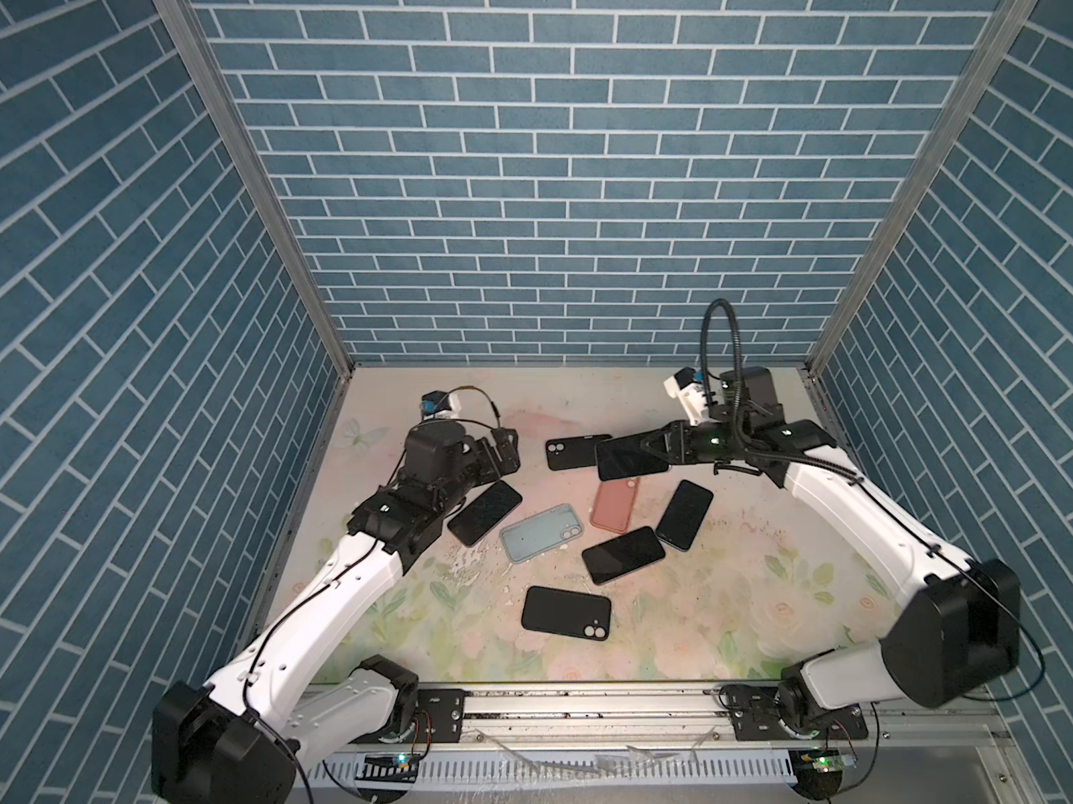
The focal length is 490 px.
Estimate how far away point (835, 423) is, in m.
1.189
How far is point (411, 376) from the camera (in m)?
1.224
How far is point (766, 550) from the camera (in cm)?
94.2
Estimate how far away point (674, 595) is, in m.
0.878
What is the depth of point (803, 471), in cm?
55.4
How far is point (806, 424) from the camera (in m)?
0.607
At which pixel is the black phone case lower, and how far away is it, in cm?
(548, 611), 85.6 cm
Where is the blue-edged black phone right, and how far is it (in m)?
(680, 529), 0.940 m
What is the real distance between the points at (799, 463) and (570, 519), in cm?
51.3
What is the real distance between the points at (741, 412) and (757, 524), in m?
0.428
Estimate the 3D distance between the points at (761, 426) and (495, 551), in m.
0.538
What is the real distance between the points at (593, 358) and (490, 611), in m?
0.658
